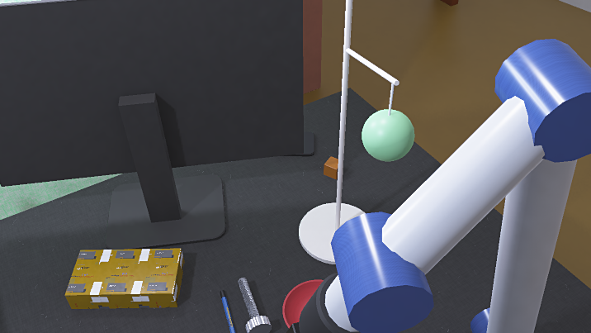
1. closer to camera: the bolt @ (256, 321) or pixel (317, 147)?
the bolt @ (256, 321)
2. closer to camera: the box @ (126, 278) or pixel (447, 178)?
pixel (447, 178)
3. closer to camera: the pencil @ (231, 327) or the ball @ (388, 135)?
the ball
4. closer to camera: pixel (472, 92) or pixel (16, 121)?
pixel (16, 121)
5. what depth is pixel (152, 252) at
approx. 95.0 centimeters
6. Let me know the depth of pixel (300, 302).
approx. 91.4 centimeters
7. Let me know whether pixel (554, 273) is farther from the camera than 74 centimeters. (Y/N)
Y
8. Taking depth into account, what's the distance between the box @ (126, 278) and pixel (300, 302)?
approx. 28.6 centimeters
